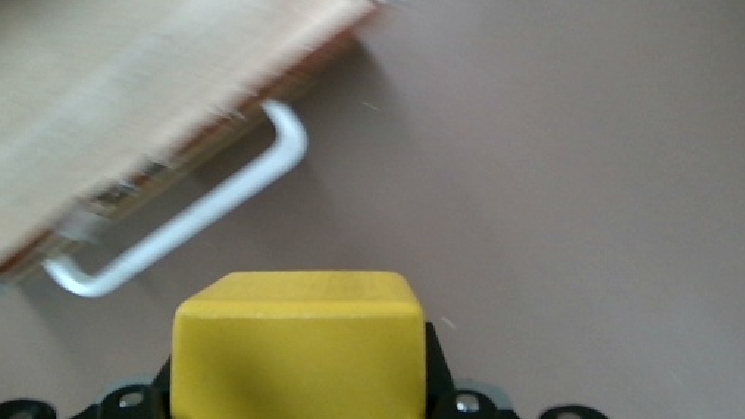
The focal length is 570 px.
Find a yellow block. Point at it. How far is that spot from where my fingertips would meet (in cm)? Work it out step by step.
Where the fingertips would meet: pixel (317, 352), depth ≈ 16.4 cm
Yellow block: pixel (300, 366), depth ≈ 10.9 cm
Forward = object depth - fingertip depth = 10.9 - 16.4 = -5.5 cm
Right of the fingertips ≈ 0.0 cm
Down from the fingertips ≈ -1.7 cm
Total distance = √(forward² + right² + down²) = √((-5.5)² + 0.0² + (-1.7)²) = 5.8 cm
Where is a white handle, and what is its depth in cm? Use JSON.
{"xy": [287, 150], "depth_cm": 31.3}
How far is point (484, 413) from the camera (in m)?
0.110
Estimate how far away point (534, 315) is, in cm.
46.4
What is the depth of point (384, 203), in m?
0.464
